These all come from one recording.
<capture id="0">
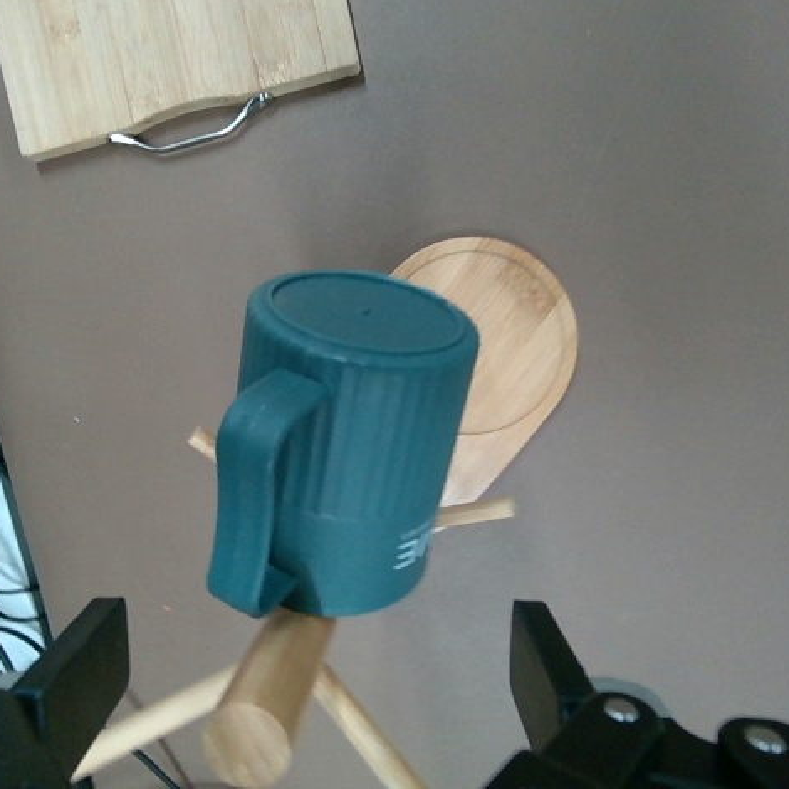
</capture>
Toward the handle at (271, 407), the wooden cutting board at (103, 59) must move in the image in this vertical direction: down.
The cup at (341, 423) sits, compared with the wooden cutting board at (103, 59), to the right in the photo.
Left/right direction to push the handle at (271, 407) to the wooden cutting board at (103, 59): left.
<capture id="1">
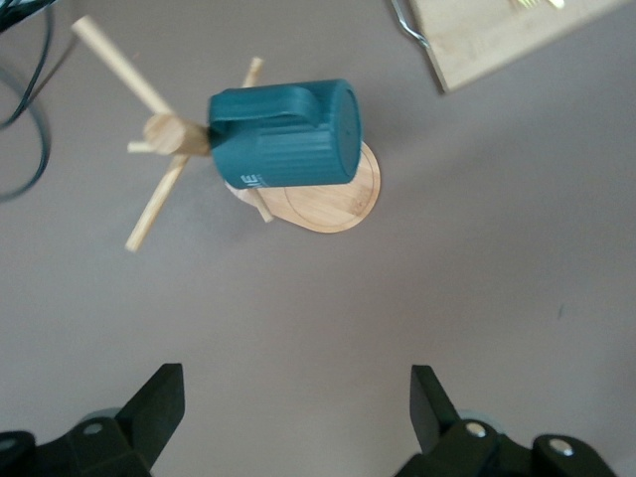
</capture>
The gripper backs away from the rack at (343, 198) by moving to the left.
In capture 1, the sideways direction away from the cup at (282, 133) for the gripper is right.
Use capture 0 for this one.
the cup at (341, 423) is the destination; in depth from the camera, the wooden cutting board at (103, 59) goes closer
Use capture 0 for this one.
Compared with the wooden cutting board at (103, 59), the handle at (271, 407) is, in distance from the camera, closer.
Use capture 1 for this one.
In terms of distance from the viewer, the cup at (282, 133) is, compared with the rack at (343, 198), closer.
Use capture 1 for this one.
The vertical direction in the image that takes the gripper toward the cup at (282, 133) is up.
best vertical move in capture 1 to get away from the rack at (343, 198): down
